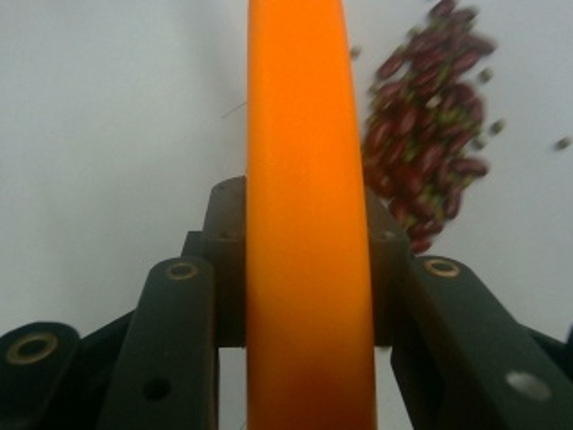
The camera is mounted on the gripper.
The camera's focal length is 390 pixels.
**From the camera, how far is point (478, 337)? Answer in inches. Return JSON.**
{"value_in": 2.2}

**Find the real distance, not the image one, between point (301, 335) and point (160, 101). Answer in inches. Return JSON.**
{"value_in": 6.2}

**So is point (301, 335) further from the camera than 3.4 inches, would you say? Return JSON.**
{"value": false}

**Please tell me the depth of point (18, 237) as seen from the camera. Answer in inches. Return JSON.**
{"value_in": 6.6}

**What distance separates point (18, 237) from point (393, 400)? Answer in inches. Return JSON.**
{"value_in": 6.8}

